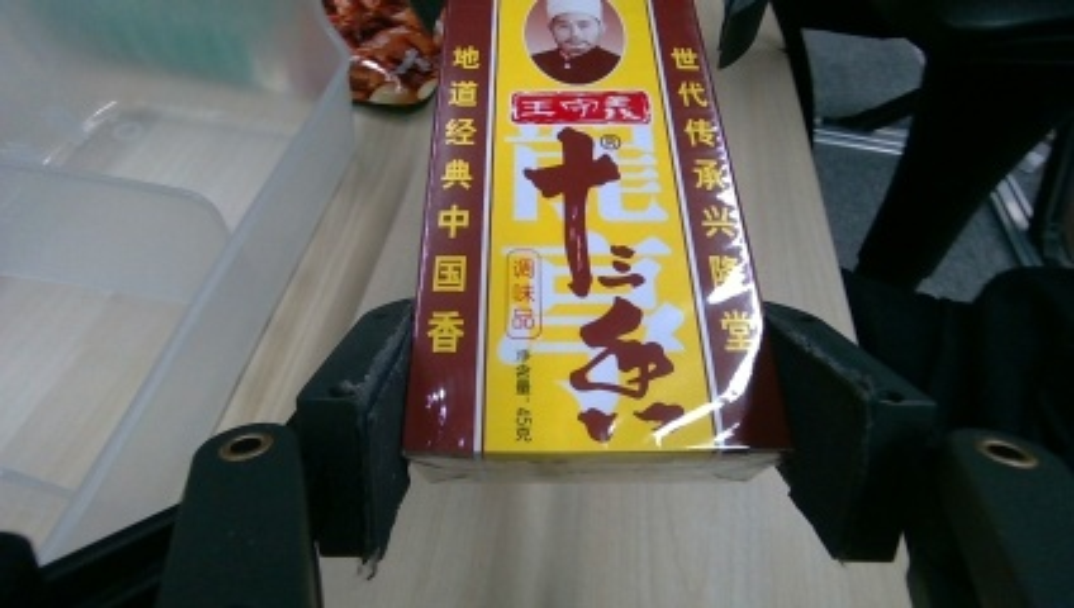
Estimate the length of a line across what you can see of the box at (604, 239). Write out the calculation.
Real size ≈ 5.2 cm
Edge pixels: (426, 239), (745, 239)
Apparent size = 745 - 426 = 319 px
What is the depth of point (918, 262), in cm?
43.2
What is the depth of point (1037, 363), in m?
0.256
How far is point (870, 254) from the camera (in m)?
0.452
